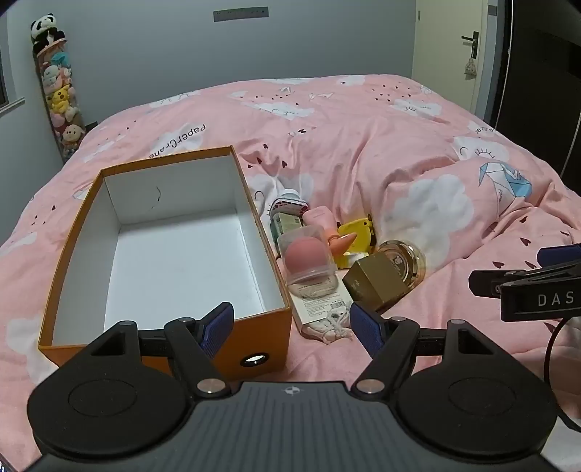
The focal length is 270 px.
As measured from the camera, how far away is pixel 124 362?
0.061m

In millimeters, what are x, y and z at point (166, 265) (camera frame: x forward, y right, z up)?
(344, -172, -32)

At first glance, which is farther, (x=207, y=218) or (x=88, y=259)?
(x=207, y=218)

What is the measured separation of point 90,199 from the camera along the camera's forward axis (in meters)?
0.277

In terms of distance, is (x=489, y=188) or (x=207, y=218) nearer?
(x=489, y=188)

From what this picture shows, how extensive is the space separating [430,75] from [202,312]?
271.7 centimetres

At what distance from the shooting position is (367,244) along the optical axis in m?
0.362

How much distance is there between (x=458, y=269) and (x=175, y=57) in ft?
7.045

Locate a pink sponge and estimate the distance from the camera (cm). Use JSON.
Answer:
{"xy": [307, 258], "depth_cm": 30.2}

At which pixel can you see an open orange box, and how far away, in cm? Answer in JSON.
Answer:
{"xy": [73, 247], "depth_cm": 21.8}

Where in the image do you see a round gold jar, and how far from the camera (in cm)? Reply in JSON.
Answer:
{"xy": [407, 261], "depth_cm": 30.9}

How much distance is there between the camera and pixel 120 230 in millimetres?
383

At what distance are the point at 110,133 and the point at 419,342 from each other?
43.13 inches

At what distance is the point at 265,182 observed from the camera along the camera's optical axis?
18.75 inches

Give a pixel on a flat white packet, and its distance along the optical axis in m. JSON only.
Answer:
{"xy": [320, 309], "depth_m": 0.289}

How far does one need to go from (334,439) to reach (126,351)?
0.065 meters

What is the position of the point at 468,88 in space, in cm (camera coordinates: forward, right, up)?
(160.9, 145.9, 127.3)

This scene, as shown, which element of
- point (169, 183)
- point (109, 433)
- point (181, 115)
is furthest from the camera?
point (181, 115)

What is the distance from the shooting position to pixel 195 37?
4.821 ft

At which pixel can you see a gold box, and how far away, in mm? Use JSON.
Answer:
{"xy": [376, 283], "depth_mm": 280}

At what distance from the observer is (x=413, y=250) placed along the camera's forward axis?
317 millimetres

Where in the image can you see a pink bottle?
[321, 218]

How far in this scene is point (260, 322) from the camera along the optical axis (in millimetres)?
183
